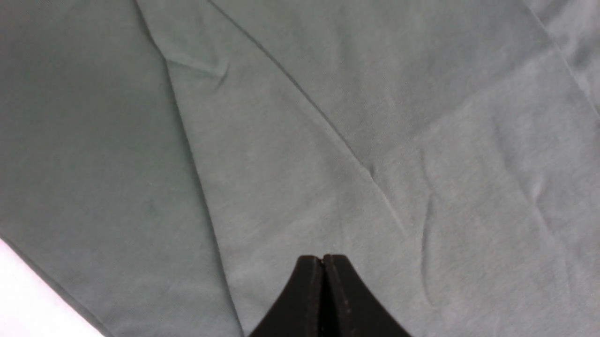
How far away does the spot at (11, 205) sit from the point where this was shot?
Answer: Maybe 7.4 in.
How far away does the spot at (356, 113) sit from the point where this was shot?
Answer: Maybe 7.6 in.
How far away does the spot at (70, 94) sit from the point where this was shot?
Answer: Maybe 7.5 in.
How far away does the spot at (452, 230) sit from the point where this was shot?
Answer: Maybe 7.5 in.
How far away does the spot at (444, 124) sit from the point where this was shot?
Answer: Maybe 7.6 in.
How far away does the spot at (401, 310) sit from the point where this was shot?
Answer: Maybe 7.4 in.
